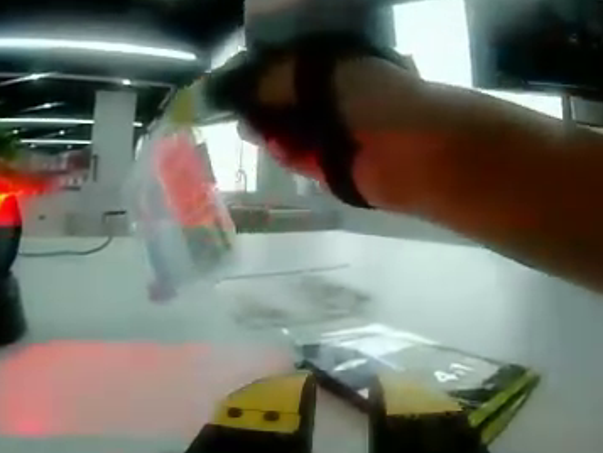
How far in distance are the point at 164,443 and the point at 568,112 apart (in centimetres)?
121.0

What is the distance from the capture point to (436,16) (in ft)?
4.96

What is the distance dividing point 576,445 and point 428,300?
0.30 meters

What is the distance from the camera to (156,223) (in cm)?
27.2

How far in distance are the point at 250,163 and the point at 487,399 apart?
10.570 feet

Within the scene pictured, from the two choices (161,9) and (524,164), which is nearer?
(524,164)

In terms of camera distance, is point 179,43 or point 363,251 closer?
point 363,251

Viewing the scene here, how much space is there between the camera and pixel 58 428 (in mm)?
138

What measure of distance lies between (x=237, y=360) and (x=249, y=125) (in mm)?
170

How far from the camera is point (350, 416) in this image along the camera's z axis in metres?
0.18

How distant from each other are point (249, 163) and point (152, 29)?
6.283 feet

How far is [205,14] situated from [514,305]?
3.81 metres

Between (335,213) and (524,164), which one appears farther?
(335,213)

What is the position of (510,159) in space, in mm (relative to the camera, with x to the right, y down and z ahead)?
(73, -23, 108)

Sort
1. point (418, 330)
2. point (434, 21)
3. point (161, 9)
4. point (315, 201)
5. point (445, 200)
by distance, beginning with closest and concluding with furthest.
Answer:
point (445, 200) → point (418, 330) → point (434, 21) → point (315, 201) → point (161, 9)

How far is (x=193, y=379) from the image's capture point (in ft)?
0.72

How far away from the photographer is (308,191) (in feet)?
8.09

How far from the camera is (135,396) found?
0.19 m

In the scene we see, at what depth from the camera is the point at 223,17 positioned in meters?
3.27

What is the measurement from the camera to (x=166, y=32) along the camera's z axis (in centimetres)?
335.8

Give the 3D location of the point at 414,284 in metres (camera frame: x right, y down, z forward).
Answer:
(0.164, 0.085, 0.498)

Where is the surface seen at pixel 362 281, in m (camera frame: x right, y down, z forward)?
(0.091, 0.083, 0.530)

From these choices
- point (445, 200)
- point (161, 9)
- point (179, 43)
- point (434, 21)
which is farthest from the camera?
point (179, 43)
